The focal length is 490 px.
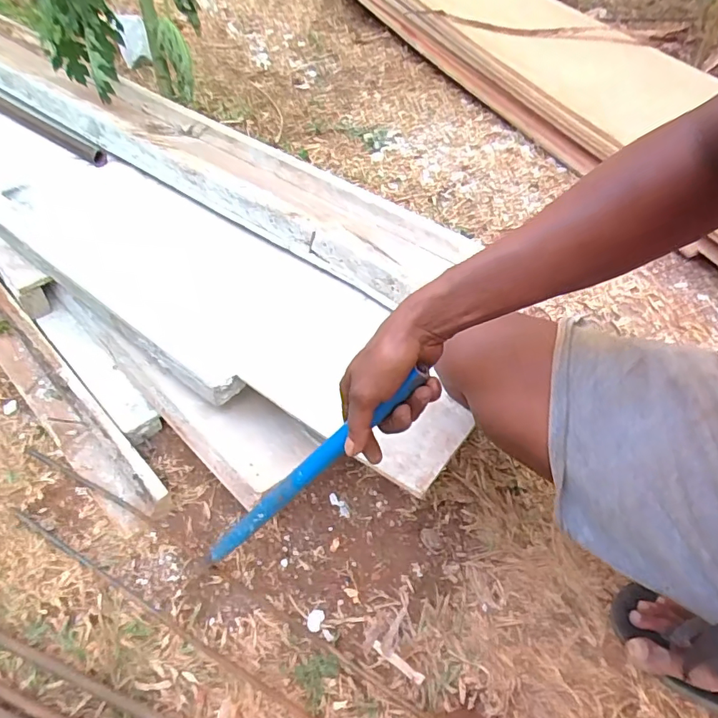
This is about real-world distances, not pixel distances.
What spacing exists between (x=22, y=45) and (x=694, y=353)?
7.421 feet

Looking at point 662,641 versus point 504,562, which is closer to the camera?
point 662,641

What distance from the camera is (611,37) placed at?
1.38 metres

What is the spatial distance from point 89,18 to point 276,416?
4.004 ft

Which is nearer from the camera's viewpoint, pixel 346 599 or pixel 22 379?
pixel 346 599

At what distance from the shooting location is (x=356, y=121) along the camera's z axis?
5.292ft

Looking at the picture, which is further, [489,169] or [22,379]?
[489,169]

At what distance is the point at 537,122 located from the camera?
131.0cm

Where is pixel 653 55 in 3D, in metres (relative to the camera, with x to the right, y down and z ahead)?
(0.834, -0.860, 1.399)

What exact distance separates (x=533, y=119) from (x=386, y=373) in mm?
1203

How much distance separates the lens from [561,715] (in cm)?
53.6

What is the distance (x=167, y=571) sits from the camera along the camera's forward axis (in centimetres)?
67.3

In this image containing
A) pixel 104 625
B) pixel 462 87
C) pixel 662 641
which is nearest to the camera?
pixel 662 641

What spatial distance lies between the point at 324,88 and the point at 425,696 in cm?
197.3

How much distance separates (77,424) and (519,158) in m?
1.18

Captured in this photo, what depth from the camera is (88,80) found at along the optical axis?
132.8 cm

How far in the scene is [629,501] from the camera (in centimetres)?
44.0

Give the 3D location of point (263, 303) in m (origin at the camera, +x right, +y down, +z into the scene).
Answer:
(-0.183, -0.107, 0.944)

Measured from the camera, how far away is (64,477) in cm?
76.3

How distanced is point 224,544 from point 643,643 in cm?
48.8

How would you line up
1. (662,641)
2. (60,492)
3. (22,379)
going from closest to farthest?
(662,641), (60,492), (22,379)

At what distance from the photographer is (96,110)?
43.01 inches

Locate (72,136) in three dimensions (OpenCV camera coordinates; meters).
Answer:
(-0.642, -0.498, 1.106)
